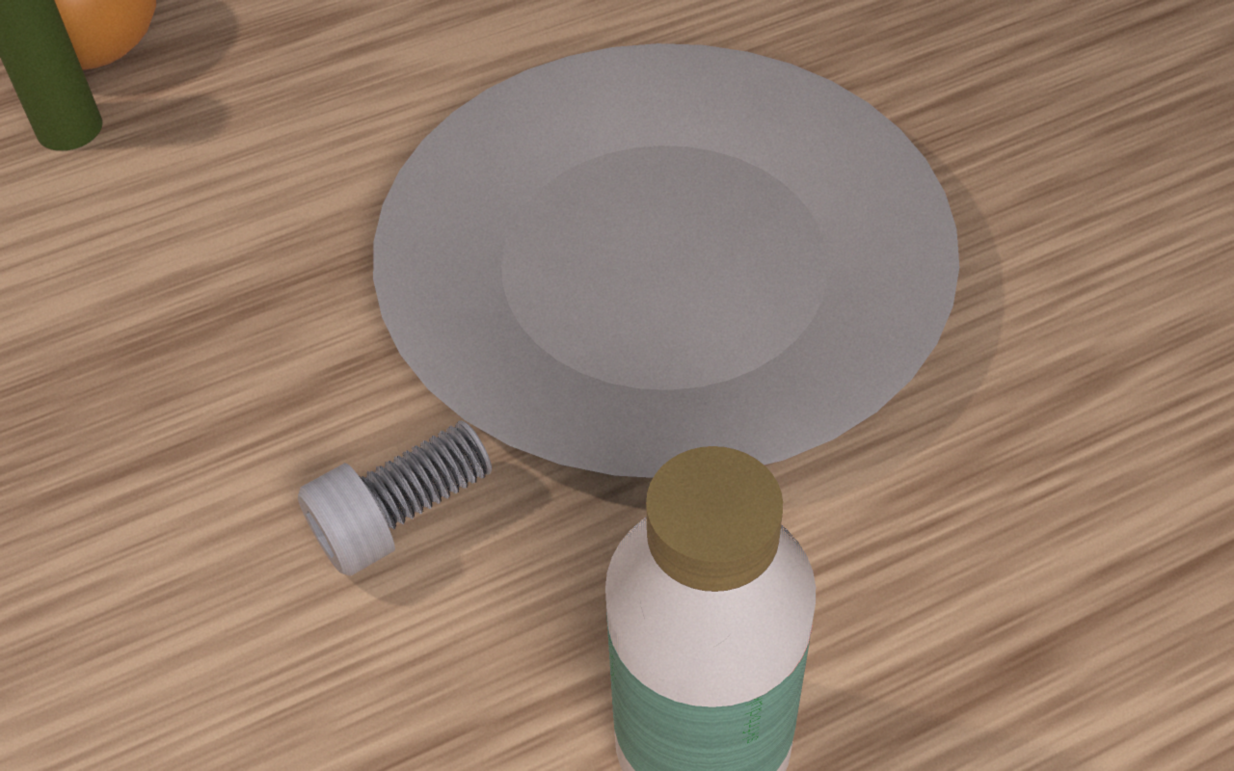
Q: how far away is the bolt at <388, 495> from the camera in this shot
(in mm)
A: 453 millimeters
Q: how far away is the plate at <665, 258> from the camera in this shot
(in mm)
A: 532 millimeters
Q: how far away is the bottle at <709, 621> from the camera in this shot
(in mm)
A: 336 millimeters
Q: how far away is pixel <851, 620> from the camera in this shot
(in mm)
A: 448 millimeters
